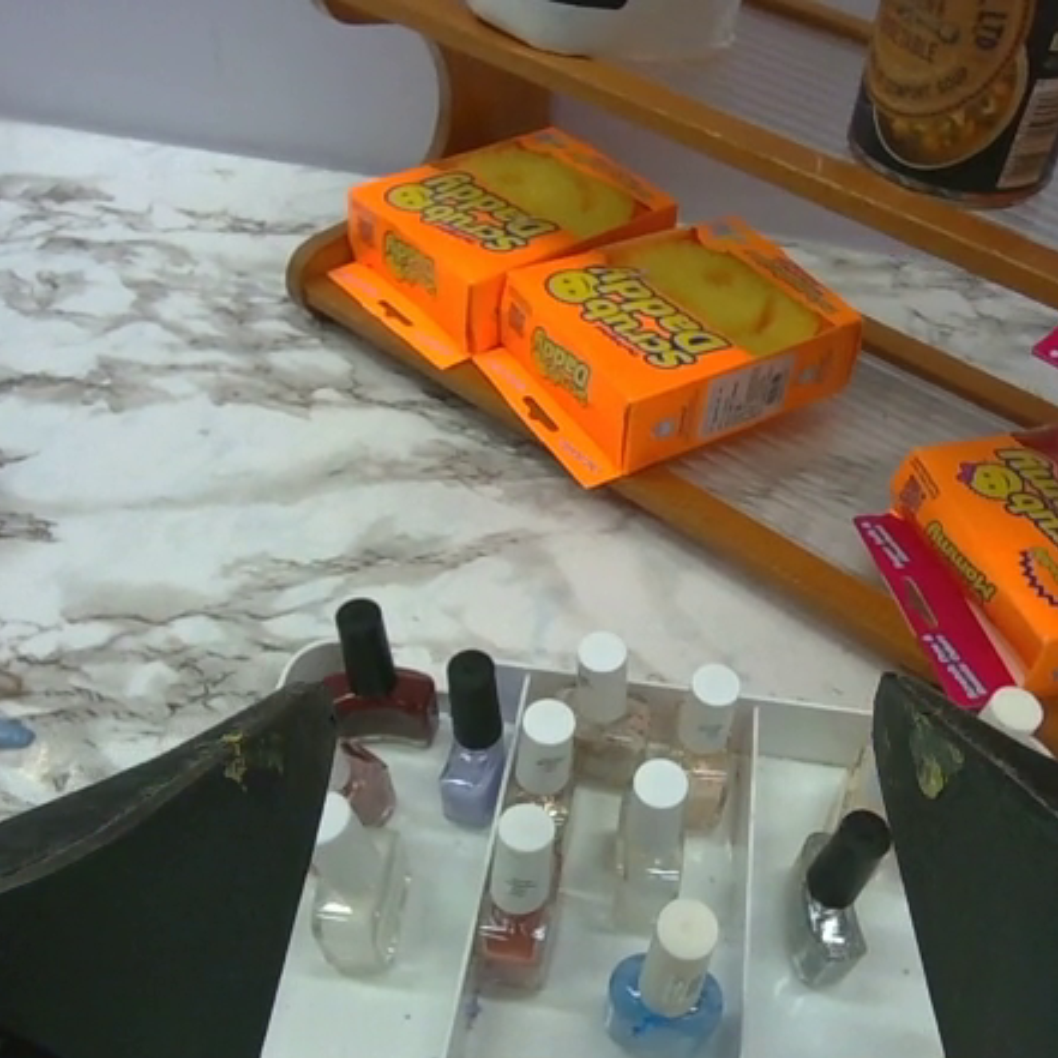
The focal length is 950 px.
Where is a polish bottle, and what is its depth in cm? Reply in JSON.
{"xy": [665, 994], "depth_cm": 23.6}
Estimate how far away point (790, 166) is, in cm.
31.6
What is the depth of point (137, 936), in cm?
8.7
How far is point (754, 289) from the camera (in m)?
0.445
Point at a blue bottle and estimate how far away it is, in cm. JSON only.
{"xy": [478, 756], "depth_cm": 30.3}
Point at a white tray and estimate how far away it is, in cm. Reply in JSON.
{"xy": [361, 1056], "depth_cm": 27.4}
